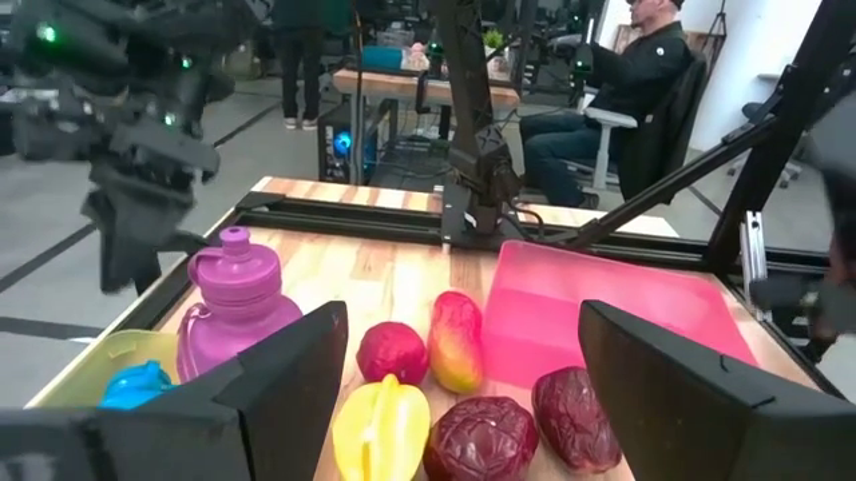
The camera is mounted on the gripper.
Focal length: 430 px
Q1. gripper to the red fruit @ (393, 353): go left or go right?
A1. Going by the photo, left.

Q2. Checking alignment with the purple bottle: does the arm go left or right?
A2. Left, I think.

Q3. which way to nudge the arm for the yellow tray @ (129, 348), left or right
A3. Left for the yellow tray.

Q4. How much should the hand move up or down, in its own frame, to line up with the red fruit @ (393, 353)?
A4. You'd move 0.165m down.

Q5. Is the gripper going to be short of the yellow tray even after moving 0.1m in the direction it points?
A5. Yep

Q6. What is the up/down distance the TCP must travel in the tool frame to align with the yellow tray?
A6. A correction of 0.149m down.

